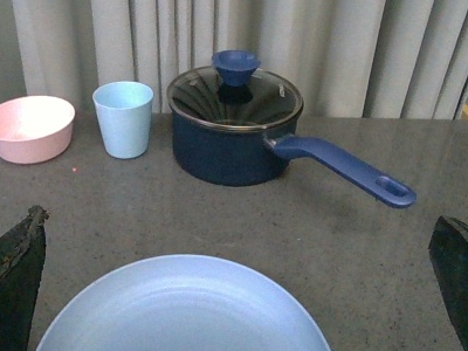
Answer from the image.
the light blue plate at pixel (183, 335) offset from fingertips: 2 cm to the left, 28 cm down, 17 cm forward
